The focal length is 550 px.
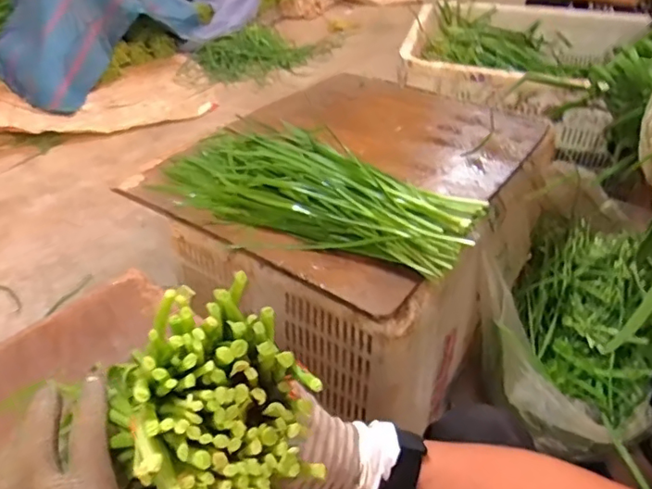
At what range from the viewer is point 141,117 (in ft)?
5.898

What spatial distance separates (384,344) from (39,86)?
1709 mm

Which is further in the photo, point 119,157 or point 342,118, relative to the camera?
point 119,157

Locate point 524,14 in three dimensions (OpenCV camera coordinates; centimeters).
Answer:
(52.8, -61.1, 146.6)

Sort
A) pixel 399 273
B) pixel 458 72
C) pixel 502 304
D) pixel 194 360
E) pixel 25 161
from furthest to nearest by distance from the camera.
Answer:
pixel 25 161, pixel 458 72, pixel 502 304, pixel 399 273, pixel 194 360

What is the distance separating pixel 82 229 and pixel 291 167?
33.55 inches

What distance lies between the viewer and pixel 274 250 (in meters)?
0.692

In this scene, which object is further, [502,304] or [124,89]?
[124,89]

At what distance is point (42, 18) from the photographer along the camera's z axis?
6.143 ft

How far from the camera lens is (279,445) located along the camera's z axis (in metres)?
0.234

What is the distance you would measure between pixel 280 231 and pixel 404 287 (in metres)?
0.179

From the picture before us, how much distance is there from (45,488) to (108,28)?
1.953 m

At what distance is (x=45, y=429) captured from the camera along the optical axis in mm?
329

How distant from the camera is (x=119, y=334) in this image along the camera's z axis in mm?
738

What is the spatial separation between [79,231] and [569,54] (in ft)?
4.409

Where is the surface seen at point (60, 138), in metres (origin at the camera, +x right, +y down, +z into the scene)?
(-0.810, -0.324, 1.684)

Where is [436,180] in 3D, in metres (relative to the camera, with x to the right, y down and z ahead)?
(0.161, -0.093, 0.801)

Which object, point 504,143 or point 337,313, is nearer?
point 337,313

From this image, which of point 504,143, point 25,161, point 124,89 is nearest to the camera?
point 504,143

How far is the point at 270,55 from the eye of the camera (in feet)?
6.927

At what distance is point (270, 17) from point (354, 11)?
0.388 m

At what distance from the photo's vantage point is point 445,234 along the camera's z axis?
0.637 meters

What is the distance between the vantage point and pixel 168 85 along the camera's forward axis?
77.25 inches
